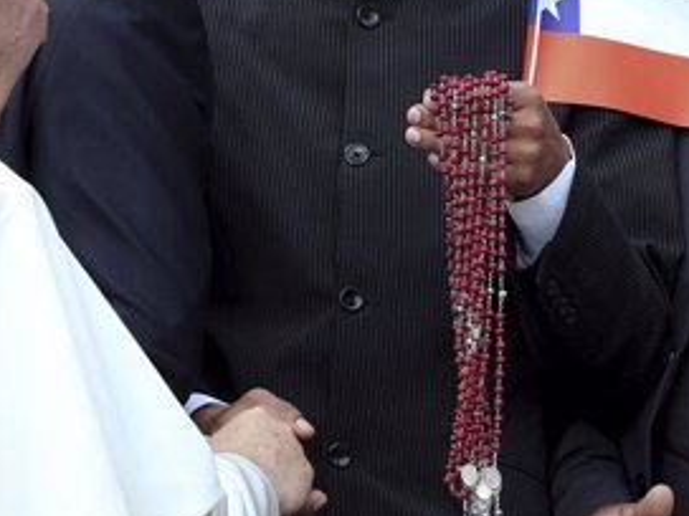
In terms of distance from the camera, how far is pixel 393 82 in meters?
9.26

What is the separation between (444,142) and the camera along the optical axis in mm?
8416

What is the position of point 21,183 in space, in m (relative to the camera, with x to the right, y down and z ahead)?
(-0.41, -0.09, 7.49)

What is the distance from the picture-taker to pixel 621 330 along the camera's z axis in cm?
883

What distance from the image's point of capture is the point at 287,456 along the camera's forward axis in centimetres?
840

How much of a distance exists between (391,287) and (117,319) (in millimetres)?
1493

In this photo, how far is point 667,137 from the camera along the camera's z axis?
30.4 ft

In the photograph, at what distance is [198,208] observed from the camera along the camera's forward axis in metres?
8.75

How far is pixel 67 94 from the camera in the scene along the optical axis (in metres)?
8.52

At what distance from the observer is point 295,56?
9.30 metres

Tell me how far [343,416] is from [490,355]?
24 centimetres

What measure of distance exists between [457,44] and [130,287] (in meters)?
1.04

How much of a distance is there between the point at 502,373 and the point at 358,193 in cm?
37

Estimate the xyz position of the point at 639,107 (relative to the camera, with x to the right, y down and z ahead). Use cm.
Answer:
(46, -24, 926)

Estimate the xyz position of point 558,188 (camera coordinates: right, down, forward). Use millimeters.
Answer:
(315, -102, 8724)

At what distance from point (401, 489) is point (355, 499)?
7 cm

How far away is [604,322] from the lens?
8806mm

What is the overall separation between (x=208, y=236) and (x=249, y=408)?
41cm
